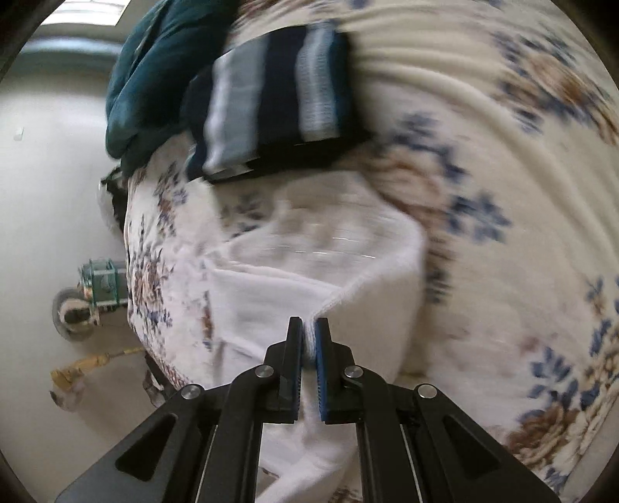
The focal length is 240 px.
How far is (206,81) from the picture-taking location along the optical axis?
0.276 m

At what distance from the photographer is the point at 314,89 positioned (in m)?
0.218

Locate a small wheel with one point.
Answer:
(72, 313)

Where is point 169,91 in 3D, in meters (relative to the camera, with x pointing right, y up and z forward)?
(-0.345, 0.410, 0.390)

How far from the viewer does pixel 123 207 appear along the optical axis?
1308mm

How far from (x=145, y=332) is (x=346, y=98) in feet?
2.783

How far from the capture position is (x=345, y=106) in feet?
0.729

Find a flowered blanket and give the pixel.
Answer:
[503,116]

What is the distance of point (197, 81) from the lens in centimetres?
28.5

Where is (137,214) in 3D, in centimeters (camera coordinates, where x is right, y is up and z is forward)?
(-61.1, 16.9, 66.6)

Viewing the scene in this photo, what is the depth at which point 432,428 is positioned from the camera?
0.048 m

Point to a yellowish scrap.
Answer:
(77, 372)

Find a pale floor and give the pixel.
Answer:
[47, 194]

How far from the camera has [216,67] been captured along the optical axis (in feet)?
0.848

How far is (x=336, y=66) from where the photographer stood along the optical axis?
0.213 metres

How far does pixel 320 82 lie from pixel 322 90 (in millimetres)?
12
